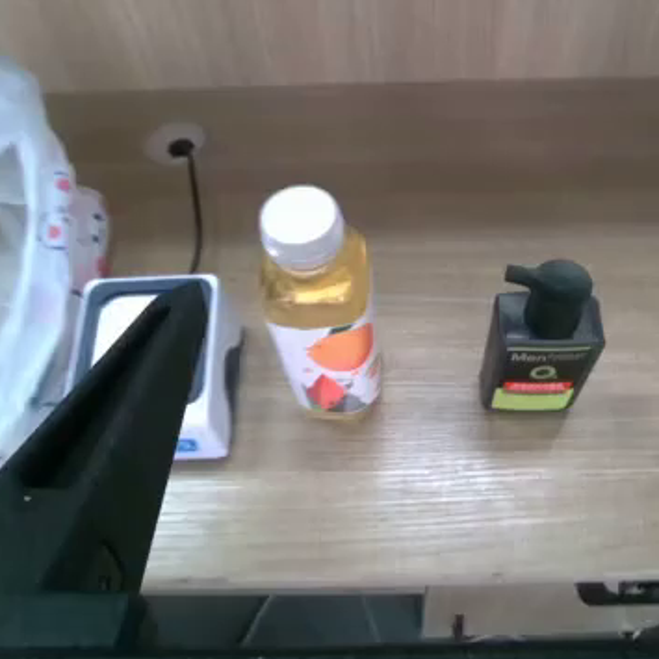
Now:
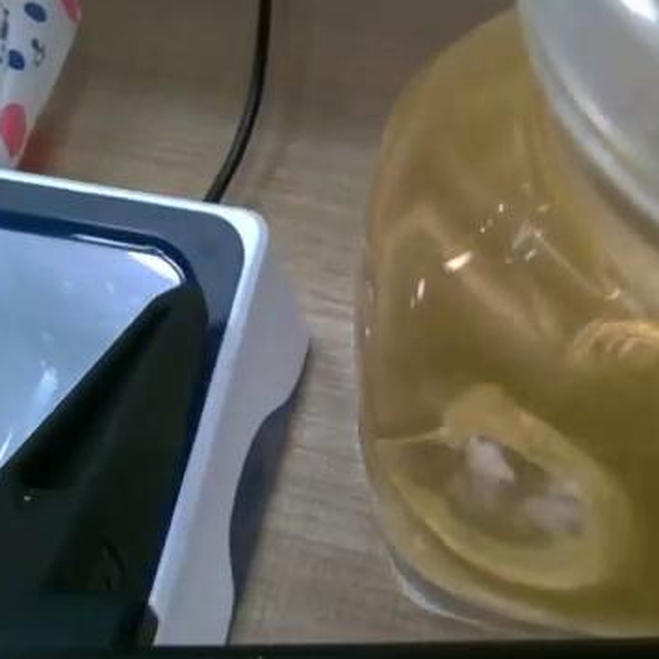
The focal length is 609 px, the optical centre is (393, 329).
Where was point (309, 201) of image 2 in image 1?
[231, 273]
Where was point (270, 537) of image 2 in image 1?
[241, 400]
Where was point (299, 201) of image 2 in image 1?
[227, 274]
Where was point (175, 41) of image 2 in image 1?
[153, 214]
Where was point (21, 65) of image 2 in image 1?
[98, 240]
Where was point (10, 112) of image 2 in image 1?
[98, 260]
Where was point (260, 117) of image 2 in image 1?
[201, 242]
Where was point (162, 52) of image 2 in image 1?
[148, 221]
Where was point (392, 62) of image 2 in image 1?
[257, 205]
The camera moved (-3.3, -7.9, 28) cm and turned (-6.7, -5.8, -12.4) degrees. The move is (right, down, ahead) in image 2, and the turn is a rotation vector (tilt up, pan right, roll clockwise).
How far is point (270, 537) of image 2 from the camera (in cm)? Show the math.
In image 1: (241, 400)
Lens distortion: small
With the camera's turn undone = (241, 400) rotated by (6.7, 5.8, 12.4) degrees = (301, 301)
Parallax in y = 301 − 537 = -236 px
Pixels from centre = 301 − 329 = -28 px
Depth = (focal length × move down − pixels from centre × move ahead) ÷ parallax = (609 × (-7.9) − (-28) × 28) ÷ (-236) = (-4811.1 − (-784)) ÷ (-236) = -4027.1 ÷ (-236) = 17.1 cm
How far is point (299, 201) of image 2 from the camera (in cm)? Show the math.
In image 1: (227, 274)
Lens distortion: small
With the camera's turn undone = (227, 274) rotated by (6.7, 5.8, 12.4) degrees = (312, 176)
Parallax in y = 176 − 201 = -25 px
Pixels from centre = 176 − 329 = -153 px
Depth = (focal length × move down − pixels from centre × move ahead) ÷ parallax = (609 × (-7.9) − (-153) × 28) ÷ (-25) = (-4811.1 − (-4284)) ÷ (-25) = -527.1 ÷ (-25) = 21.1 cm
